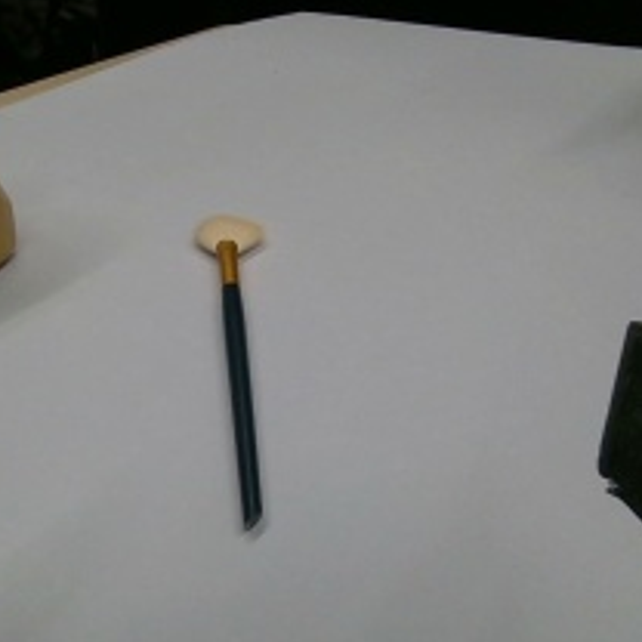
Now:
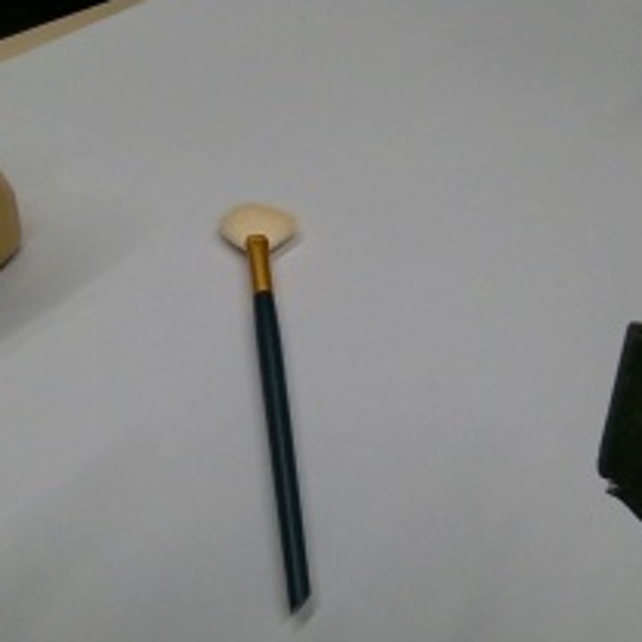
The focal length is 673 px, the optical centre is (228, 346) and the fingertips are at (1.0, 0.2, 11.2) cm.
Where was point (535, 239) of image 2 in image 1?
[483, 249]
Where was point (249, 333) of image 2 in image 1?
[217, 326]
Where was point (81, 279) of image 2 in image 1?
[68, 278]
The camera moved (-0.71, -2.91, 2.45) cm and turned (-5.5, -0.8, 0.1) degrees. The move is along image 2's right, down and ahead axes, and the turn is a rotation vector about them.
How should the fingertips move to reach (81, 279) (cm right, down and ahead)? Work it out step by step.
Match in image 1: (68, 278)
Lens distortion: small
Without the rotation = (68, 278) rotated by (5.5, 0.8, -0.1) degrees = (75, 212)
Disparity in y = 212 - 279 = -67 px
Pixels from centre = 212 - 346 = -134 px
Depth = (focal length * move down - pixels from centre * move ahead) / disparity = (673 * (-2.91) - (-134) * 2.45) / (-67) = (-1958.43 - (-328.3)) / (-67) = -1630.13 / (-67) = 24.3 cm
Right of the camera = (x - centre x) * depth / focal length = (81 - 228) * 24.3 / 673 = -5.3 cm
Down from the camera = (y - centre y) * depth / focal length = (279 - 346) * 24.3 / 673 = -2.4 cm
From the fingertips = (right, down, depth) - fingertips = (-5.3, -2.4, 24.3) - (1.0, 0.2, 11.2) = (-6.3, -2.6, 13.1) cm
Between the fingers? no
